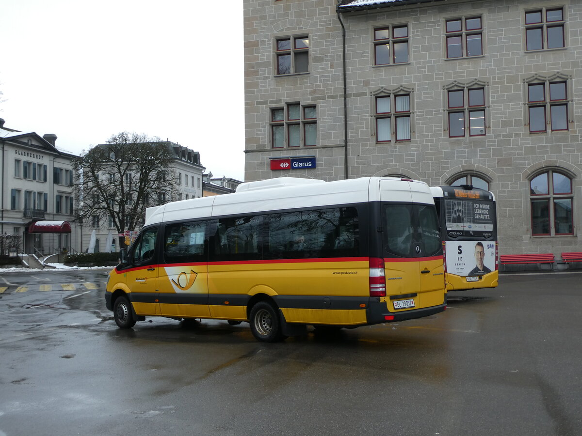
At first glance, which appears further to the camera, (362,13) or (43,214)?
(43,214)

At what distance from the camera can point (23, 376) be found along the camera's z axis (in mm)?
8164

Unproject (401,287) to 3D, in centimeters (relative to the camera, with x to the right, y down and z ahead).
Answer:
(164, 103, 934)

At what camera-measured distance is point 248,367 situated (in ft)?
27.0

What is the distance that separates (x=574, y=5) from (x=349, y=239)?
2407cm

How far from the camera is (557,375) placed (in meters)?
7.19

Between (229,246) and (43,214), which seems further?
(43,214)

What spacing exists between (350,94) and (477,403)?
25291 mm

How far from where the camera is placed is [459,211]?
1689cm

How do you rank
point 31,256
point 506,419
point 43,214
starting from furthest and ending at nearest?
1. point 43,214
2. point 31,256
3. point 506,419

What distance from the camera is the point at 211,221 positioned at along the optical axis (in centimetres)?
1171

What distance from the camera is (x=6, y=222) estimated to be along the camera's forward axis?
68.8 meters

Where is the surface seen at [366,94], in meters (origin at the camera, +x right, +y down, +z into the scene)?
(3.60, -5.85, 29.97)

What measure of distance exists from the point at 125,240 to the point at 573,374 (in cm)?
4597

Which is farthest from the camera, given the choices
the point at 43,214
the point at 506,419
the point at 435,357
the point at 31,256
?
the point at 43,214

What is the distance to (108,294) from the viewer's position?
13.7 m

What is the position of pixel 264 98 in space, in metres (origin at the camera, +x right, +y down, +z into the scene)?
(-1.31, -5.93, 31.25)

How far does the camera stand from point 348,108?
3014 centimetres

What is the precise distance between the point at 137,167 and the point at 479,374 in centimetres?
5619

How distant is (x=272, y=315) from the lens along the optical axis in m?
10.3

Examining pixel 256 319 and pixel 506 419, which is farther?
pixel 256 319

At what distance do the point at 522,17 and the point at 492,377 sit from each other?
25.3 metres

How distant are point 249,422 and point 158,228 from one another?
770cm
